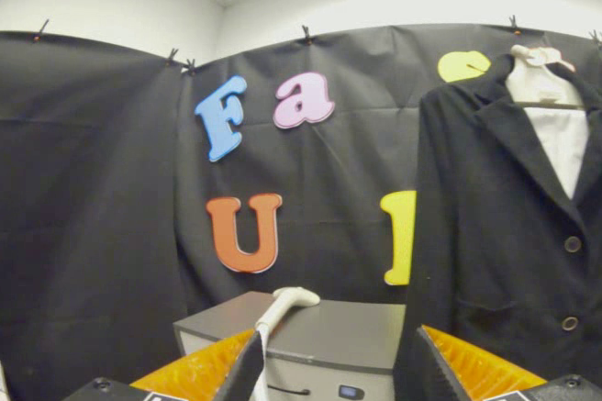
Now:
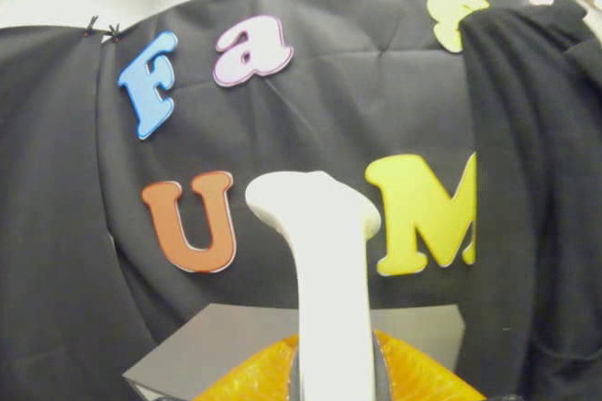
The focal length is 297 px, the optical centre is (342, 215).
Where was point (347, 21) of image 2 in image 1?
[376, 81]
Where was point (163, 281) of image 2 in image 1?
[210, 276]
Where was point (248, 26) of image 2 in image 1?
[301, 80]
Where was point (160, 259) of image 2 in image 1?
[212, 258]
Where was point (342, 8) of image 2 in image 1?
[373, 69]
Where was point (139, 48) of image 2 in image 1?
[213, 85]
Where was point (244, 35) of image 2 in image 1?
[298, 87]
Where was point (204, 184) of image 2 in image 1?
[259, 202]
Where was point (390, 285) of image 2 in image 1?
[394, 293]
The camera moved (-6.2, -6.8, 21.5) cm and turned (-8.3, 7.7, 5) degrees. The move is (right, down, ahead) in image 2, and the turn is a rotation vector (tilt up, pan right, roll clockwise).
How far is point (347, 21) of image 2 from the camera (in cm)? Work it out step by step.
Same point in image 1: (376, 81)
Lens distortion: too large to triangulate
Depth ≈ 55.9 cm
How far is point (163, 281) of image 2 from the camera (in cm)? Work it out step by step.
Same point in image 1: (210, 276)
Lens distortion: too large to triangulate
Depth ≈ 71.5 cm
